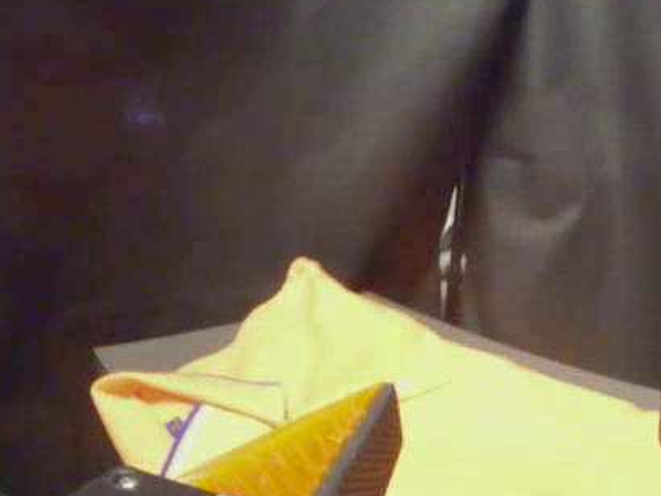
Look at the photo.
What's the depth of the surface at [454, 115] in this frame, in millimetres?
591 millimetres
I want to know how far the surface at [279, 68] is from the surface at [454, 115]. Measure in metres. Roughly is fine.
0.22 metres
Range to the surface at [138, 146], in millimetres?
479 millimetres
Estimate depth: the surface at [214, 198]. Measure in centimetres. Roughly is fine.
53 centimetres
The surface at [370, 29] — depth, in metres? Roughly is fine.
0.53 metres
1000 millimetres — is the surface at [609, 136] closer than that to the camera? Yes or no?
Yes
